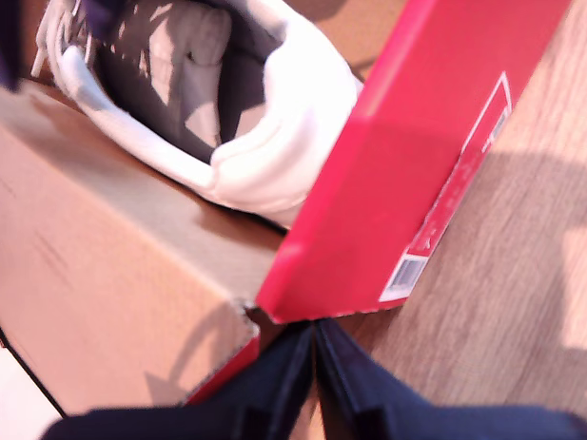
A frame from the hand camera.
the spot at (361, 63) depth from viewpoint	20.9 cm.
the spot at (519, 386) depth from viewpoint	16.6 cm.
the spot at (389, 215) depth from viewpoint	12.0 cm.
